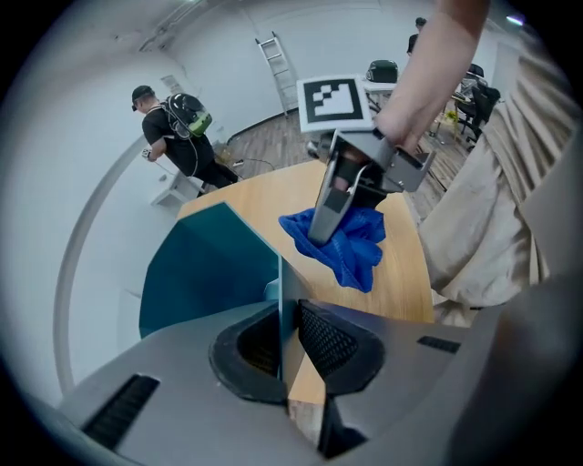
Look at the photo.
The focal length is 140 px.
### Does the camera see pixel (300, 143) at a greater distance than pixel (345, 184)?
yep

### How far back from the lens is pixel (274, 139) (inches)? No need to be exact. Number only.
94

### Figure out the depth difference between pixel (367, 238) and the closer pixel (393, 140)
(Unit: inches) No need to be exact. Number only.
3

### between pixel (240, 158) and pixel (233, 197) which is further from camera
pixel (240, 158)

